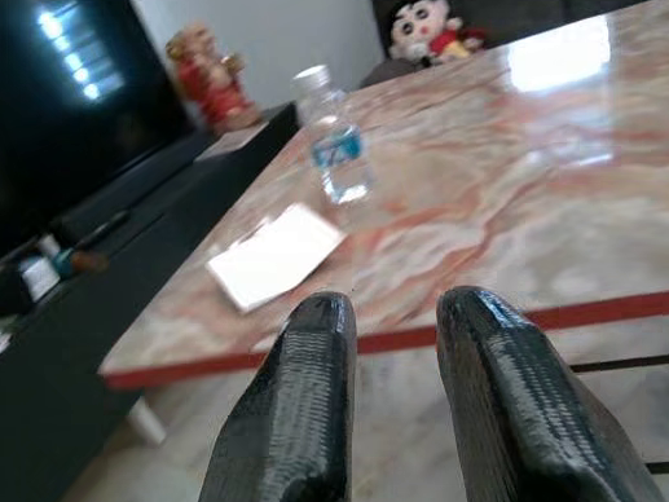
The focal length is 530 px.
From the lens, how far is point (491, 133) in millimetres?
619

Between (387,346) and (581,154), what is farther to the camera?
(581,154)

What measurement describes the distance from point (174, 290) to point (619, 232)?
41.6 centimetres

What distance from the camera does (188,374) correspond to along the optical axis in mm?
429

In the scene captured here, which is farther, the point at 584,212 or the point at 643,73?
the point at 643,73

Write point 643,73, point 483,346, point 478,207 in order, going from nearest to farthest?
point 483,346 → point 478,207 → point 643,73

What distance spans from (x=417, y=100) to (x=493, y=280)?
594 millimetres

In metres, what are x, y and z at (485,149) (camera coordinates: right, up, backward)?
(0.169, 0.113, -0.583)

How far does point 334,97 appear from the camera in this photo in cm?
55.1

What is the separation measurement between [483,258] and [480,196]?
0.112 metres

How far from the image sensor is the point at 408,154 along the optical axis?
2.156 feet

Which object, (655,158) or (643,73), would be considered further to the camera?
(643,73)

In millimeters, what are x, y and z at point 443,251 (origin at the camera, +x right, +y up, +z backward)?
(88, -1, -423)

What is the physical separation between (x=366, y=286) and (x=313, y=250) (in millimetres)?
76

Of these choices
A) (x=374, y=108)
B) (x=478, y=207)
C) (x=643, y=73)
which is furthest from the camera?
(x=374, y=108)

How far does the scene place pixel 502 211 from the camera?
445 millimetres

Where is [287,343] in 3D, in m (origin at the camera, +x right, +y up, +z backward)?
(-0.006, -0.013, -0.072)

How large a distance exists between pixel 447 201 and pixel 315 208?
0.168m

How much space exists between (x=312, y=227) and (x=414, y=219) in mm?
96

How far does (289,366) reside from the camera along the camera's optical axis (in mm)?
67

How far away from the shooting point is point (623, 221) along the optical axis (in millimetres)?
372

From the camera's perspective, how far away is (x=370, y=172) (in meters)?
0.601

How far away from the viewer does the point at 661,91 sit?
55.4 cm
